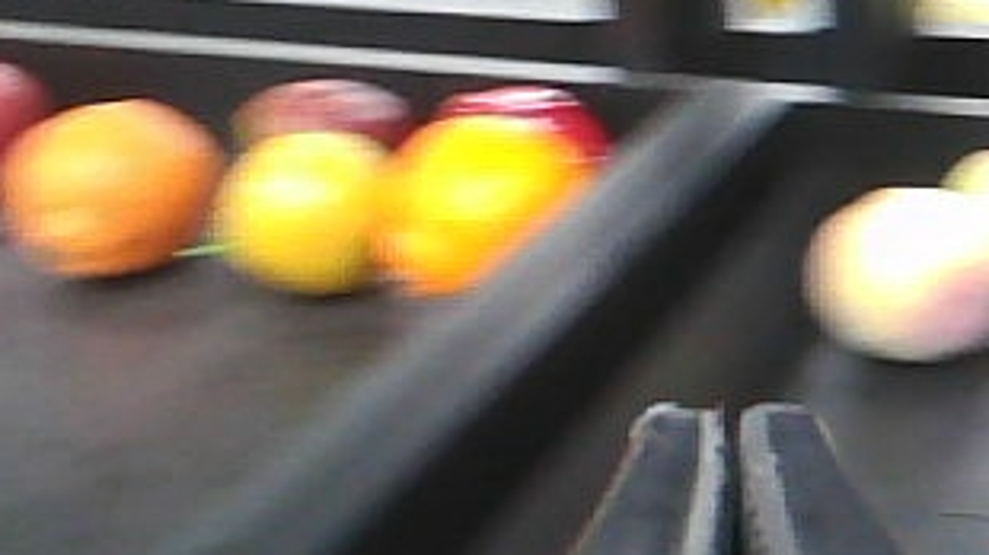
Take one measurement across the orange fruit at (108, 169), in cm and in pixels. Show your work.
True span ≈ 9.1 cm
Opposite edges: (108, 103), (108, 275)
Span in pixels = 275 − 103 = 172 px
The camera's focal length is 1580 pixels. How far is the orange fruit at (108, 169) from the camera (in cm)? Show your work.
Distance from the camera = focal length × true span ÷ span in pixels = 1580 × 9.1 ÷ 172 = 83.6 cm
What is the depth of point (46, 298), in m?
0.821
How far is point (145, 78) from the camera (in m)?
1.009
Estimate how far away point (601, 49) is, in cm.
99.9
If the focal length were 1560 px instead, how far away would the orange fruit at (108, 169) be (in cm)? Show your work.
Distance from the camera = focal length × true span ÷ span in pixels = 1560 × 9.1 ÷ 172 = 82.5 cm
